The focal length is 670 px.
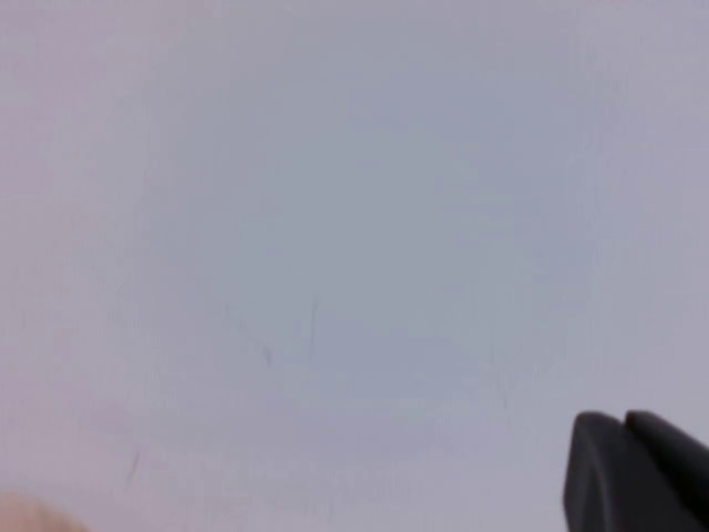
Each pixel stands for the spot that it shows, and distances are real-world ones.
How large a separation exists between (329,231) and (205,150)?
4.84 inches

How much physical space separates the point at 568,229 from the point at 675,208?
0.090 m

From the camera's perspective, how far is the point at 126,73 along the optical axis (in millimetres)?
552

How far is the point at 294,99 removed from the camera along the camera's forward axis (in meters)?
0.556

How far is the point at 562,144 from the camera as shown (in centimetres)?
56.1

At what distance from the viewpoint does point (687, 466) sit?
3.70 inches

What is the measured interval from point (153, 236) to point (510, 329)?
31.6 centimetres

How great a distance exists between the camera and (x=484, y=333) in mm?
583

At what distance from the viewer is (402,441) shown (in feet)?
1.951

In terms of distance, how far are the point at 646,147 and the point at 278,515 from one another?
17.60 inches

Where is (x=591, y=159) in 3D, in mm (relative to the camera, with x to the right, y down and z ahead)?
(199, -101, 563)

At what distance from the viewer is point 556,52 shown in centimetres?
55.1

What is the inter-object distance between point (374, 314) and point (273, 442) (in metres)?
0.146

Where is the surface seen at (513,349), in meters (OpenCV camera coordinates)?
(0.140, 0.060, 0.585)

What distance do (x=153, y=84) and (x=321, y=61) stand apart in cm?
13.9

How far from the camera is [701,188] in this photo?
567mm

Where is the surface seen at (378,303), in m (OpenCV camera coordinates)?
(0.022, 0.020, 0.579)

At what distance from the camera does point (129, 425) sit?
23.31 inches
